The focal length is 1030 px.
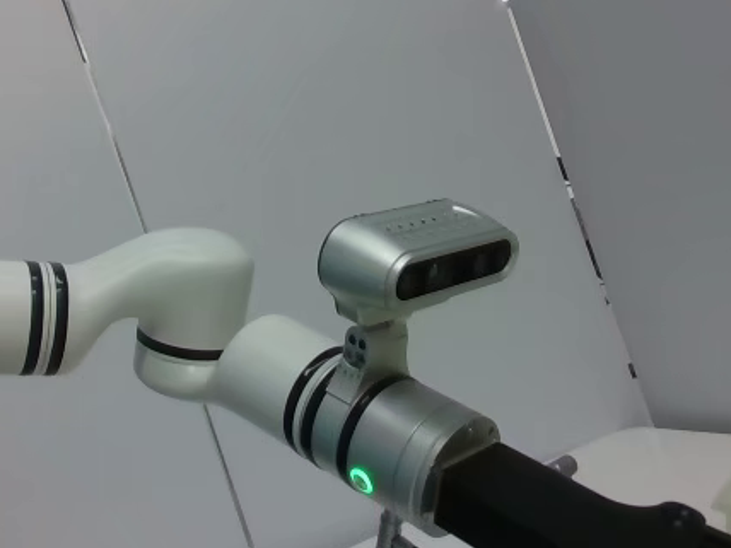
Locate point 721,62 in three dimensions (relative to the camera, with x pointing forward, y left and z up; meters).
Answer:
(0.777, -0.262, 0.157)

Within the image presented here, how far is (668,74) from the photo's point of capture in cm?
83.3

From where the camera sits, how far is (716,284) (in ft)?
2.841

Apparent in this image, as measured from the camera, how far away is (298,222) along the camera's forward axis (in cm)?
93.6

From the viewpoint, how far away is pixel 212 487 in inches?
35.36

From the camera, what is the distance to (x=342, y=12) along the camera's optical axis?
961 mm

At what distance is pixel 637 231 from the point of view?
3.095 ft

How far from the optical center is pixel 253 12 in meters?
0.935

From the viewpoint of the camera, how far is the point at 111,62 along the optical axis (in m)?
0.895

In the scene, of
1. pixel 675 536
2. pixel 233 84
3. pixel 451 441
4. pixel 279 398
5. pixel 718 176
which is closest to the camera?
pixel 675 536

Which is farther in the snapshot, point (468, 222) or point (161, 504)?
point (161, 504)

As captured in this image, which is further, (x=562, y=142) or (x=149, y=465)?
(x=562, y=142)

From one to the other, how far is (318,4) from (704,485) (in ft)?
1.739

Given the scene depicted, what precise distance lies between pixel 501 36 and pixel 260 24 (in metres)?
0.238

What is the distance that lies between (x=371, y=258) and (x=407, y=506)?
11.8 cm

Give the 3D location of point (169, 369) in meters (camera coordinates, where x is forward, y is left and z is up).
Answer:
(0.619, 0.118, -0.058)

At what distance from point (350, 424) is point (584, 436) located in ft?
1.803

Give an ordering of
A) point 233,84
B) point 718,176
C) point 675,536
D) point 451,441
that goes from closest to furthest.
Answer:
point 675,536 < point 451,441 < point 718,176 < point 233,84

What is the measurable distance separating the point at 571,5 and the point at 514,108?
123mm

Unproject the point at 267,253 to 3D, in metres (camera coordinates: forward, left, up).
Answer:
(0.926, 0.088, 0.018)

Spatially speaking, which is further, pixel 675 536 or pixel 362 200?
pixel 362 200

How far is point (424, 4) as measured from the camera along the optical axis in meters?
0.987

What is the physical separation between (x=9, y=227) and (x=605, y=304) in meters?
0.562
